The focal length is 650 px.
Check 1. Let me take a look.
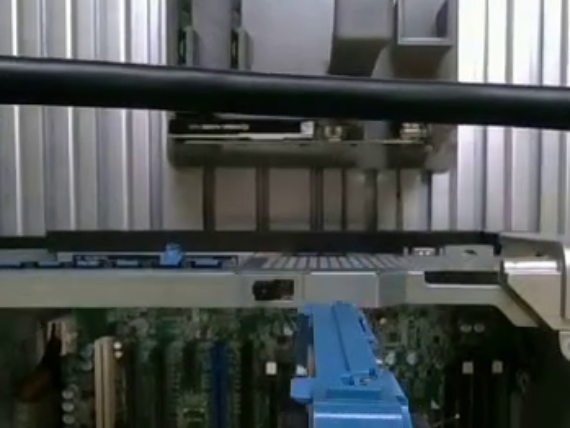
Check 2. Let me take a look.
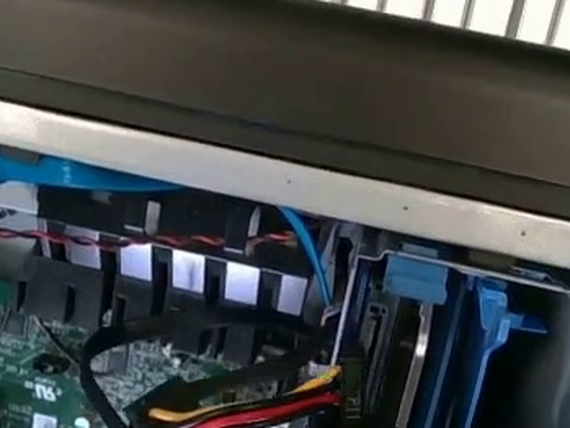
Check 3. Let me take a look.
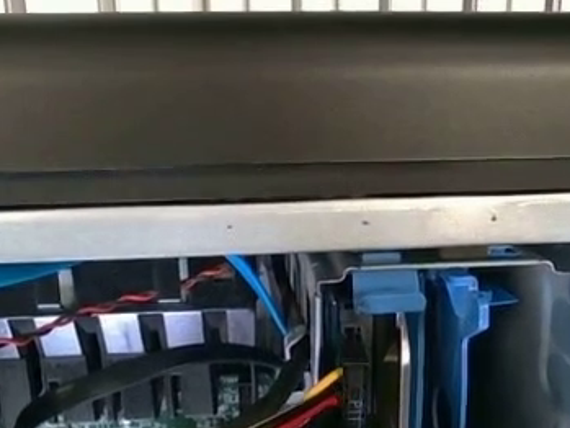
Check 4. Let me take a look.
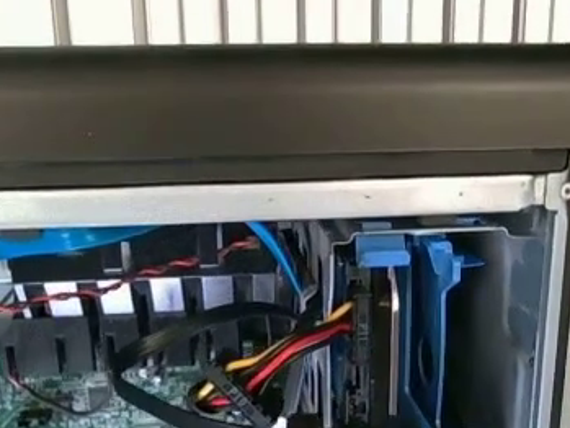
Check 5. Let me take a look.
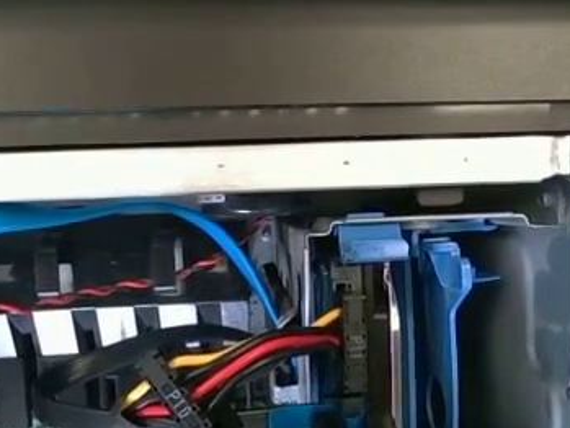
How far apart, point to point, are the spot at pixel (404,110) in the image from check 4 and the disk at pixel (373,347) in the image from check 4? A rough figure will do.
80 millimeters
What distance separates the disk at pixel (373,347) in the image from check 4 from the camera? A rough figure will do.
214 millimeters
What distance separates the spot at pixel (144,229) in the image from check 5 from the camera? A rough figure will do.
210 millimeters
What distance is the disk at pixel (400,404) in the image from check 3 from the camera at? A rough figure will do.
162 millimeters
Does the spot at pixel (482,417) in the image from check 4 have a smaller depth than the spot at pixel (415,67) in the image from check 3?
nope
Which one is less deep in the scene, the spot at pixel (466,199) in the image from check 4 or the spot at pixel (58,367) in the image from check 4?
the spot at pixel (466,199) in the image from check 4
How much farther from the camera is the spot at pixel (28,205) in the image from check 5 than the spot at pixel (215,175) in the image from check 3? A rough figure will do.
23 millimeters
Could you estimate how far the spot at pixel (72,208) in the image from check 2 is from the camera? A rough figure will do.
239 millimeters
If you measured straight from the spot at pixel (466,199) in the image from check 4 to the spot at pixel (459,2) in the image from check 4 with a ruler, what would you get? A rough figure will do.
201 millimeters
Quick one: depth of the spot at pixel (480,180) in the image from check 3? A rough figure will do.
136 millimeters
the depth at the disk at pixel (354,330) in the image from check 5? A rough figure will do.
167 millimeters
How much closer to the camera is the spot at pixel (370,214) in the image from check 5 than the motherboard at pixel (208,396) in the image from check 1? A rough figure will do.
291 millimeters
